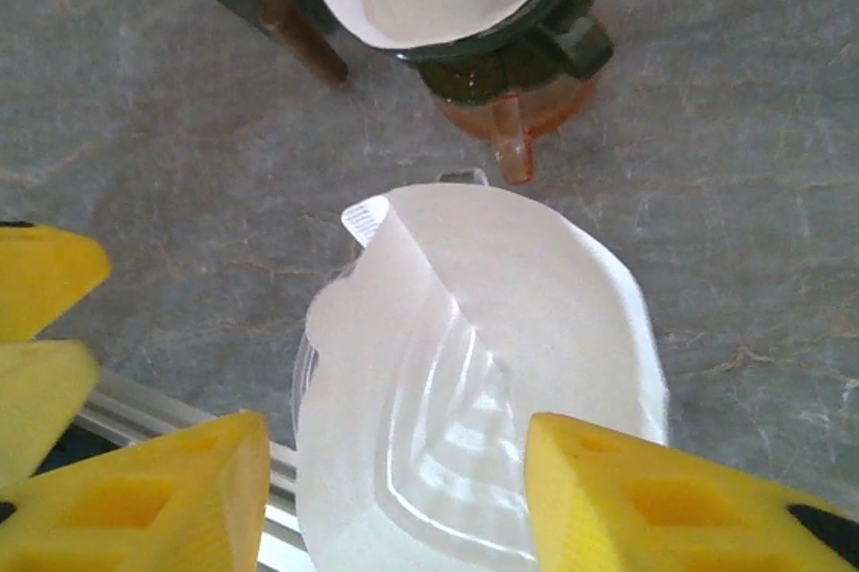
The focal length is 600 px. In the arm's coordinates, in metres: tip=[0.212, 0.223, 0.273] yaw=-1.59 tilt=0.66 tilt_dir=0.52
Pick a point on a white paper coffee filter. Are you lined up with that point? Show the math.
White paper coffee filter: at (439, 322)
Where the gripper would land if lowered straight down: (568, 322)
Gap right in the picture ~ -0.021 m
Gap up in the picture ~ 0.013 m
Picture right, in the arm's axes = (cos(yaw), sin(yaw)) = (cos(-1.59), sin(-1.59)) = (-0.019, -1.000)
Picture up, in the arm's axes = (-sin(yaw), cos(yaw)) = (1.000, -0.019)
Move = gap right * picture right + gap up * picture up = -0.021 * (-0.019, -1.000) + 0.013 * (1.000, -0.019) = (0.013, 0.021) m
Goal = tip + move = (0.212, 0.223) + (0.013, 0.021) = (0.225, 0.244) m
Length of the move = sqrt(0.013**2 + 0.021**2) = 0.025 m
Lined up (within 0.02 m)? 0.025 >= 0.02, so no
